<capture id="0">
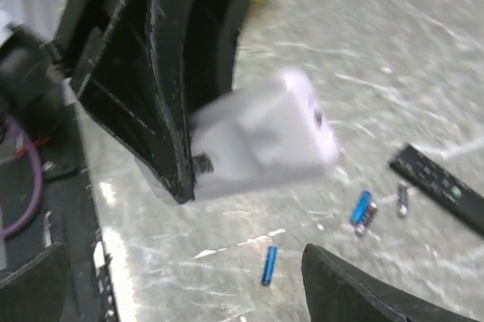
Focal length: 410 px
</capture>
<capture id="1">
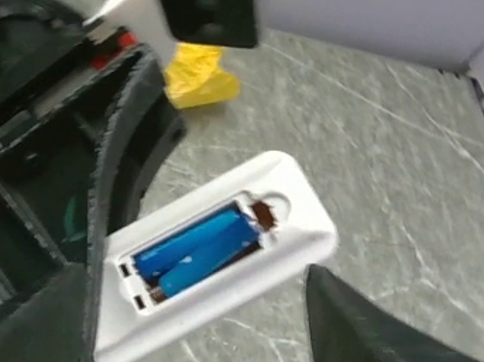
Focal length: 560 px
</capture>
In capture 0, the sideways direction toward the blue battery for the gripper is right.
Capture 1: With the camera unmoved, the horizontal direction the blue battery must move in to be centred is right.
